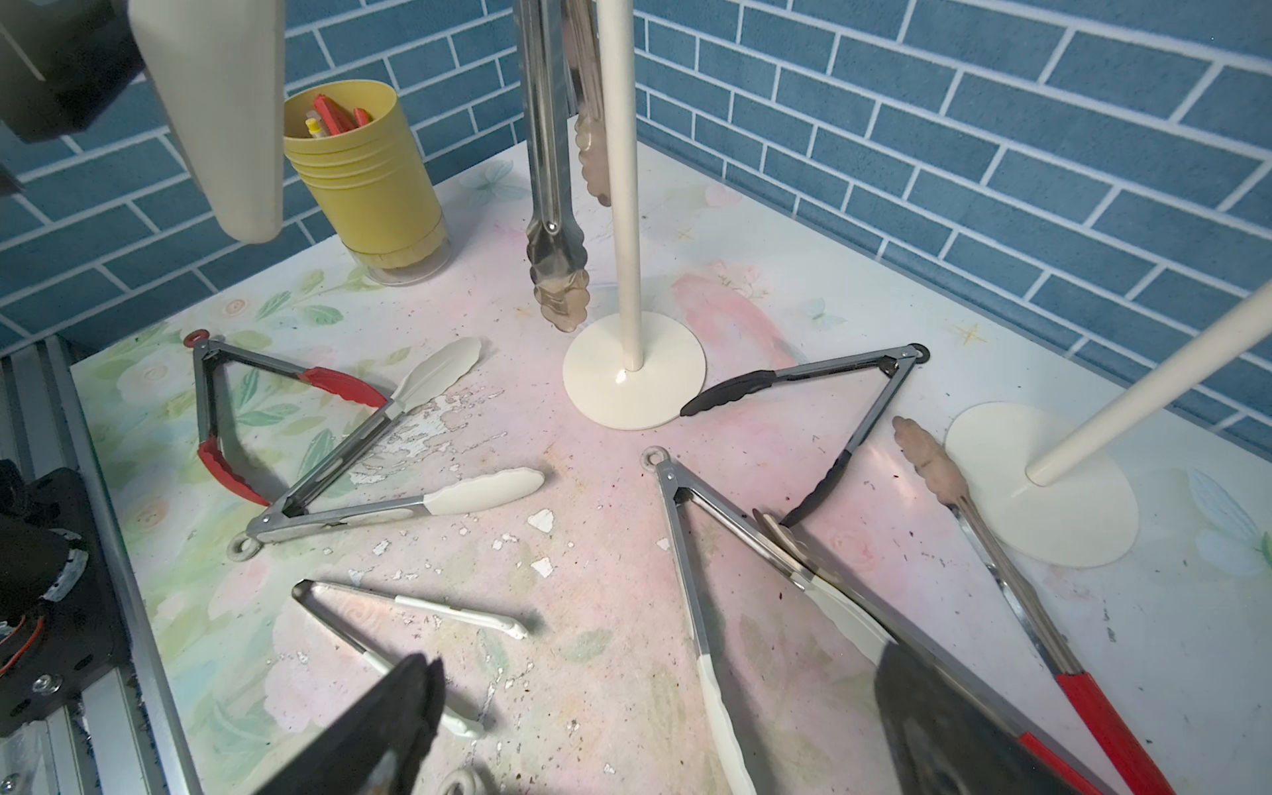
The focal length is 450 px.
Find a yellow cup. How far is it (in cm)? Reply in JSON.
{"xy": [364, 175], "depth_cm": 42.3}
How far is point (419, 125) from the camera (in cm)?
63.1
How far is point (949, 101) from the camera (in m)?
0.426
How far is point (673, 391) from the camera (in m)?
0.430
